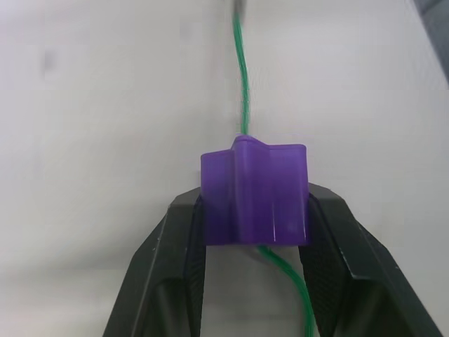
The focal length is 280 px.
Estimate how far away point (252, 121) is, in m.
0.109
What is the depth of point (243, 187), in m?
0.076
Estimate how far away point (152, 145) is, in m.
0.111
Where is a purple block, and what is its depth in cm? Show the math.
Position in the image: (255, 184)
Endpoints: (201, 190), (308, 190)
Size in pixels = 308 - 201 = 107 px
Real size: about 3.1 cm
Depth = focal length * real size / size in pixels = 280 * 3.1 / 107 = 8.1 cm
